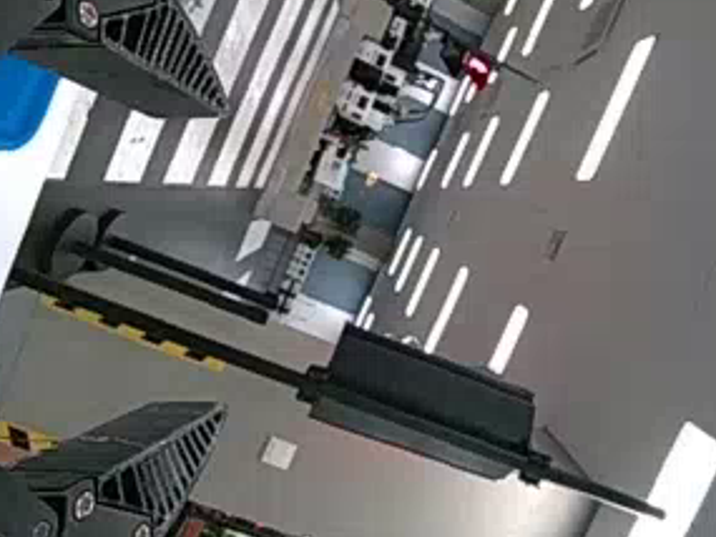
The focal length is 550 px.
The picture puts point 631,111 at a depth of 3.9 metres.
The picture puts point 410,184 at a depth of 9.9 metres.
The picture puts point 59,327 at a depth of 2.3 metres.
The picture puts point 694,535 at a depth of 1.9 metres.
The picture puts point 204,495 at a depth of 2.4 metres.
The picture puts point 619,71 at a depth of 4.4 metres.
